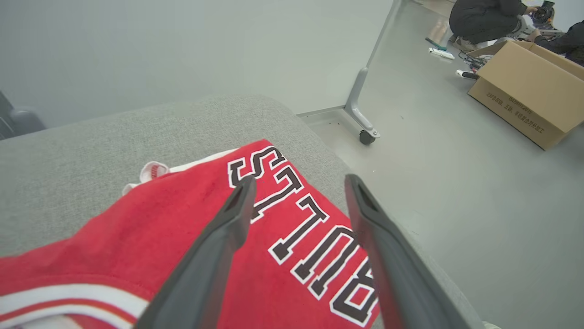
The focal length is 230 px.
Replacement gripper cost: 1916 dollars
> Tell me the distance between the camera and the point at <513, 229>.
0.865 meters
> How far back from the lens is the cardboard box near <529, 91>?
1.117 meters
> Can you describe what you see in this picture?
Two dark gripper fingers reach over a red garment with dark, white-edged lettering on a grey surface, with an open box and part of a crouching person on the floor beyond.
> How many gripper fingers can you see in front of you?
There are two gripper fingers.
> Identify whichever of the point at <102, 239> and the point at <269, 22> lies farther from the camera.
The point at <269, 22>
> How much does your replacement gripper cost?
1916 dollars
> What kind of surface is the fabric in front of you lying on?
A grey, speckled surface
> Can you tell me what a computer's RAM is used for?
RAM temporarily holds the data and programs a computer is currently using.
